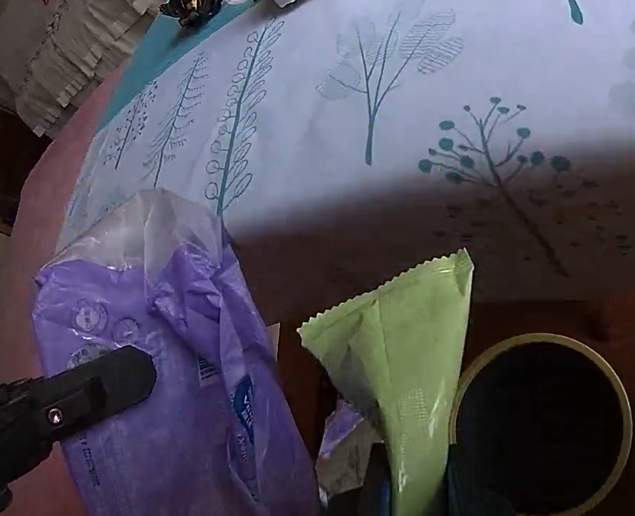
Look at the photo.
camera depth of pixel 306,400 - 29.1 inches
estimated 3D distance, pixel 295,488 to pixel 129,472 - 2.5 inches
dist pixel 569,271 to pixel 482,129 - 4.0 inches
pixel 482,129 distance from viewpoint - 5.6 inches
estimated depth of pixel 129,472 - 5.1 inches
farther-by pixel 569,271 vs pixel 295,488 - 1.9 inches
